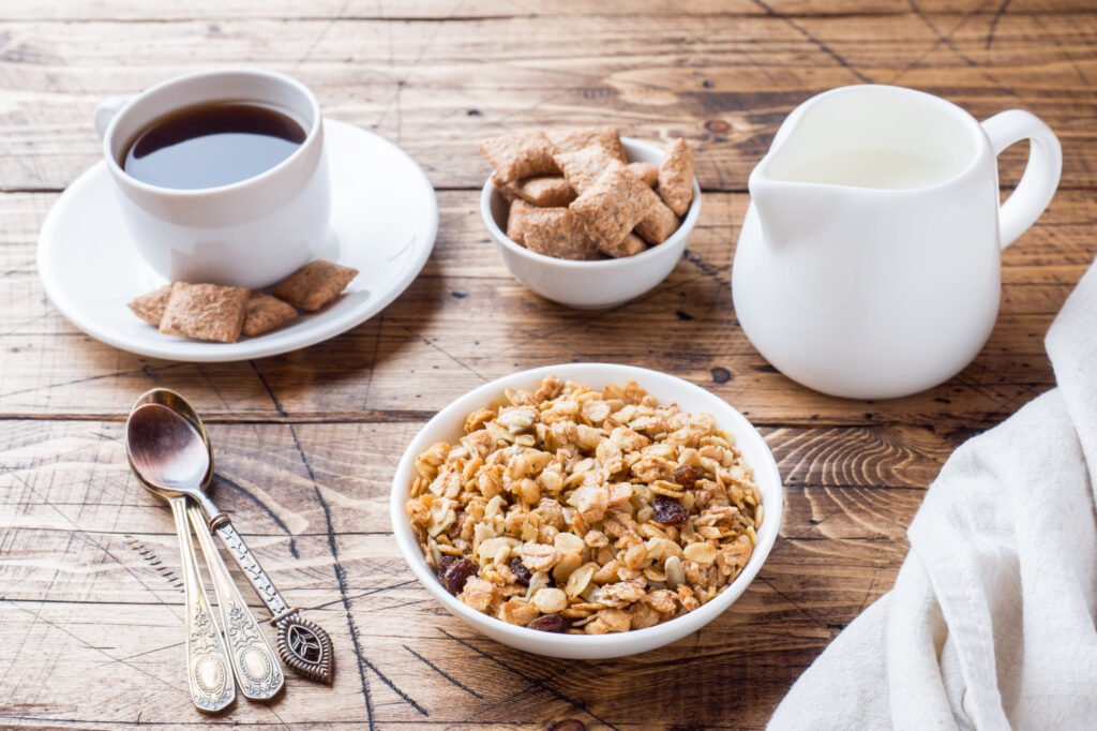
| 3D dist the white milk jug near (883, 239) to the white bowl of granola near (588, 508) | 133 mm |
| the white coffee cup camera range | 623 mm |
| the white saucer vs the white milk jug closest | the white milk jug |
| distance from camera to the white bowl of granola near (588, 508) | 544 mm |
